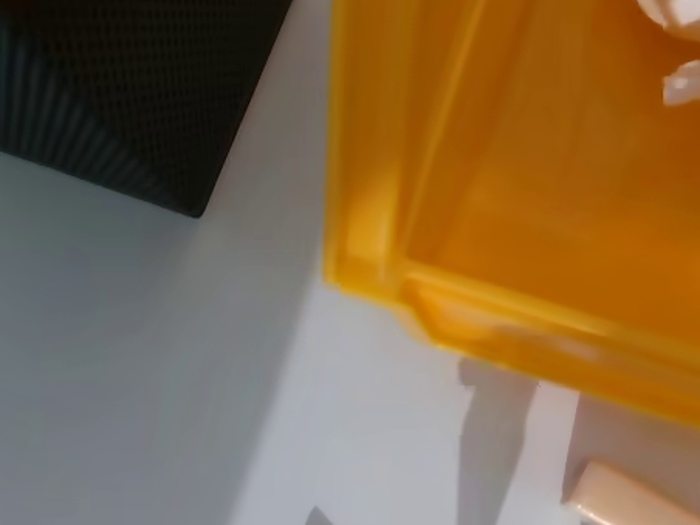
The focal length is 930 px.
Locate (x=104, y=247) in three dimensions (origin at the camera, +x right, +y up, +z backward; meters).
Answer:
(-0.062, 0.004, -0.239)

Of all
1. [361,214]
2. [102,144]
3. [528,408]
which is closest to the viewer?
[361,214]

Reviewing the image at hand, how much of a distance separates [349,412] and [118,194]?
3.26 inches

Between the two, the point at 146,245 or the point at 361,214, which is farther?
the point at 146,245

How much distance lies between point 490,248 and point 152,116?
8.4 centimetres

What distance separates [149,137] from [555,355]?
9.4cm

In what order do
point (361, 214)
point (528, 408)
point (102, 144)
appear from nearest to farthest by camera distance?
point (361, 214) → point (102, 144) → point (528, 408)

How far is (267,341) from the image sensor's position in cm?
22.8

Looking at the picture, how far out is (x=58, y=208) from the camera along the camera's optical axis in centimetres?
24.4

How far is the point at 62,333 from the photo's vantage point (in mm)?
235

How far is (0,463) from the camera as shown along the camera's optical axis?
22.8 centimetres

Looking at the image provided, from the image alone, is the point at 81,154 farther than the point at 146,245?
No

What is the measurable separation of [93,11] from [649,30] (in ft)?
0.452

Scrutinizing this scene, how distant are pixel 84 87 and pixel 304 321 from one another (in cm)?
8.4

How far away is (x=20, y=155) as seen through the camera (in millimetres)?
242

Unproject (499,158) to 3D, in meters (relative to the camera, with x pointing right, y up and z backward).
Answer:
(0.036, 0.025, -0.227)

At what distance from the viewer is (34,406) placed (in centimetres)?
23.1

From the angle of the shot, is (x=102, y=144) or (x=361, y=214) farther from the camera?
(x=102, y=144)

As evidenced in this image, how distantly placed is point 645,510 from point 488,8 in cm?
10.5

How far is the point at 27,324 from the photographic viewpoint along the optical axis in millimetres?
237

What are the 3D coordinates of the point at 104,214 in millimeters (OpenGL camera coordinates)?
(-63, 12, -242)

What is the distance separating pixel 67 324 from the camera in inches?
9.26

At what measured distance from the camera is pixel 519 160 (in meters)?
0.227
